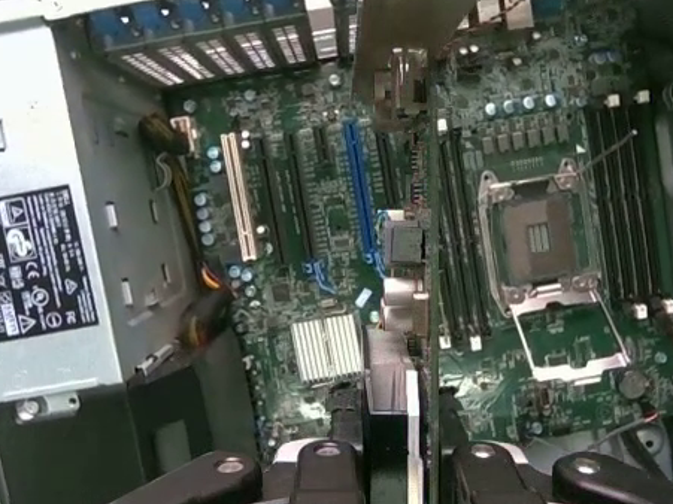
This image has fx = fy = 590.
The distance between the lens and the empty processor socket near column 540, row 236 is 401 millimeters.
Seen from the camera, point column 521, row 218 lies at a depth of 400 millimeters.
From the viewpoint of this photo, point column 654, row 228 is 398 millimeters away.
Point column 315, row 76 sits 399 millimeters from the camera.
Point column 582, row 434 lies at roughly 417 millimeters from the camera.
The straight-line distance between point column 582, row 434 and the empty processor socket near column 540, row 236 is 147 millimeters.
distance from point column 315, row 76 to point column 596, row 161 is roughly 201 millimeters
